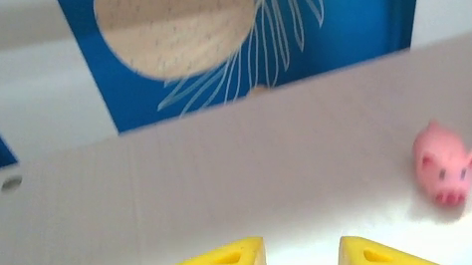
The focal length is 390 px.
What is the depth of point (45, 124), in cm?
46.7
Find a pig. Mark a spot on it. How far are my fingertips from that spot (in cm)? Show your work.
Where the fingertips would meet: at (301, 256), depth ≈ 9.4 cm
Pig: at (444, 165), depth ≈ 21.0 cm
Ahead = object depth - fingertip depth = 21.0 - 9.4 = 11.6 cm
Right of the fingertips ≈ 7.9 cm
Down from the fingertips ≈ -0.5 cm
Total distance = sqrt(ahead^2 + right^2 + down^2) = sqrt(11.6^2 + 7.9^2 + (-0.5)^2) = 14.0 cm
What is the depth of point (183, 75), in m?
0.484
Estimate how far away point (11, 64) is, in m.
0.416
